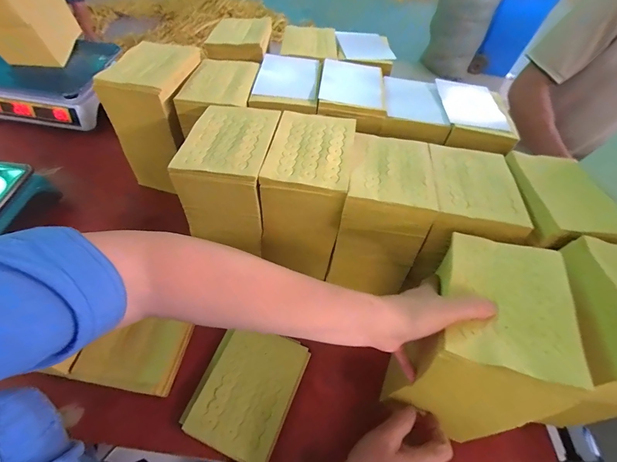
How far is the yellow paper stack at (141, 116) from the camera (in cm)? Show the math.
Edges: (147, 41), (147, 187)
Actual size ≈ 28.7 cm
Size in pixels = 187 − 41 = 146 px
Focal length ≈ 310 px
Depth = focal length × actual size / size in pixels = 310 × 28.7 / 146 = 60.9 cm
